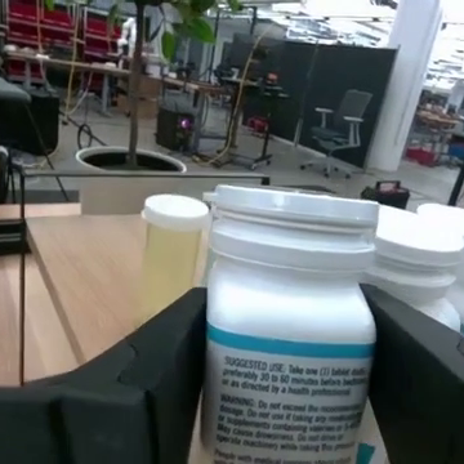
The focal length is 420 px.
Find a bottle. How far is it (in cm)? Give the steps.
Location: (291, 329)
Opposite edges: (207, 323), (374, 331)
Apparent size = sqrt((374 - 207)**2 + (331 - 323)**2) = 167 px
Physical size ~ 3.4 cm
Depth = focal length * physical size / apparent size = 420 * 3.4 / 167 = 8.6 cm
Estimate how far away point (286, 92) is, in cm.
447.7
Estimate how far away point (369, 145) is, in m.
4.333
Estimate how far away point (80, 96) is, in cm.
394.1
